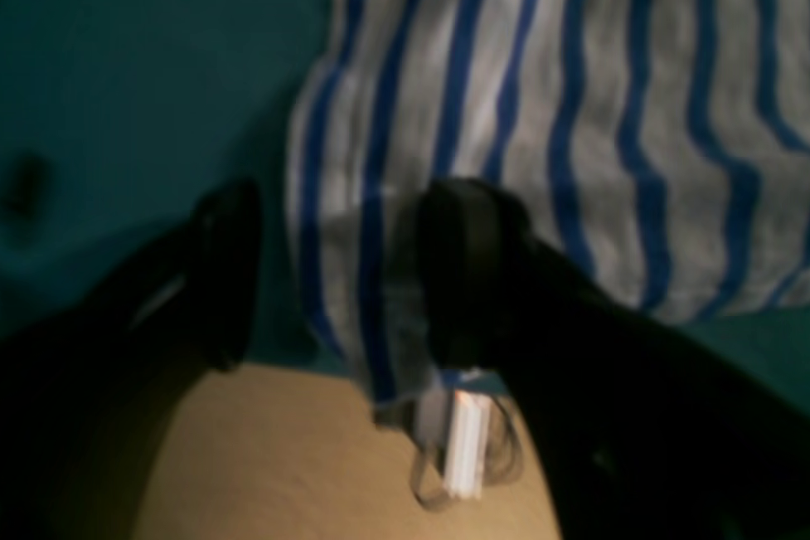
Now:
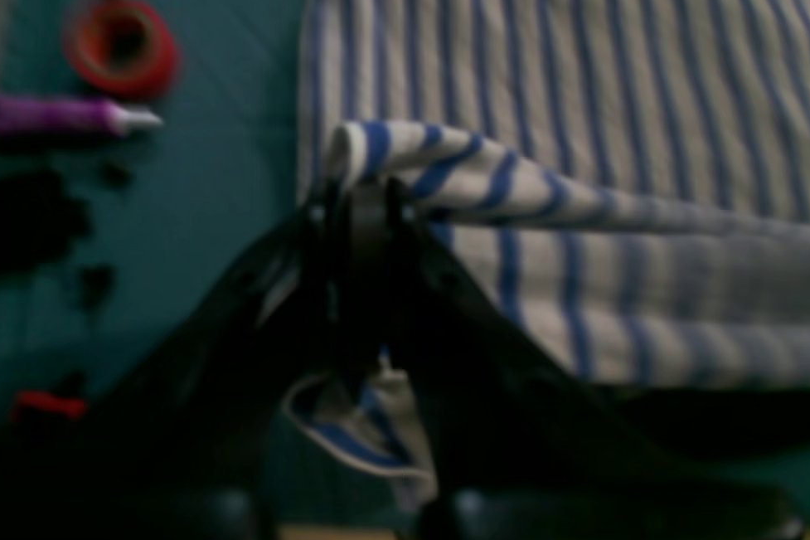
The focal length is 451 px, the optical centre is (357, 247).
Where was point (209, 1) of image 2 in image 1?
out of view
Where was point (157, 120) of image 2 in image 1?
out of view
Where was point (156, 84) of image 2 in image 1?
out of view
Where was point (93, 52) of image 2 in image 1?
out of view
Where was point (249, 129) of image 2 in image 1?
out of view
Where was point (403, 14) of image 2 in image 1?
out of view
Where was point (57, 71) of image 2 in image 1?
out of view
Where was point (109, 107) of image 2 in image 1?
out of view
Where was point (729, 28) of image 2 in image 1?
out of view
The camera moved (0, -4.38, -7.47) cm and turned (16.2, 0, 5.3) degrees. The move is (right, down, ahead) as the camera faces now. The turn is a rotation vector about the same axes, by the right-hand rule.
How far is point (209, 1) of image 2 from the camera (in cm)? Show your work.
Match in image 1: out of view, so can't triangulate
Estimated depth ≈ 23.5 cm
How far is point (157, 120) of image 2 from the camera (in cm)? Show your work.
Match in image 1: out of view, so can't triangulate
Estimated depth ≈ 21.8 cm
